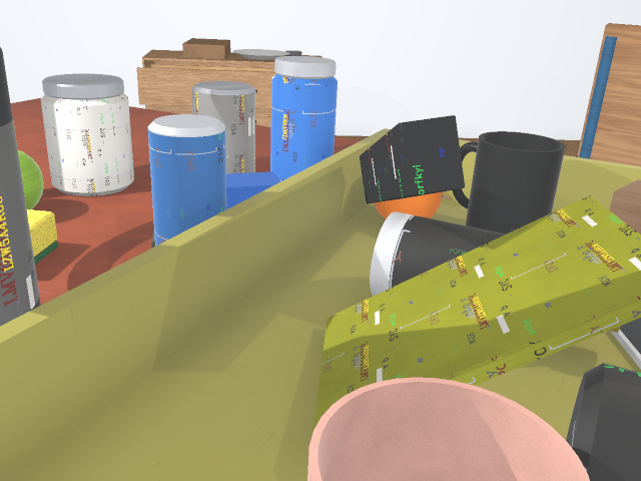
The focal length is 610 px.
How much depth separates pixel (558, 319) from the jar at (87, 133)? 13.7 inches.
Which is nearest the camera out of the book at (491, 306) and pixel (77, 108)? The book at (491, 306).
Depth order question: does pixel (340, 143) come after the box at (413, 160) going away from the camera? (yes/no) Yes.
What distance is pixel (44, 141) from the camera at? 34.0 inches.
Can you tell how far pixel (609, 78) is from the camera? 60.8 inches.
Is pixel (57, 382) in front of pixel (422, 455), as seen from the camera? (yes/no) No.
Say how far the box at (413, 160) is from the book at (491, 306). 4.1 inches.
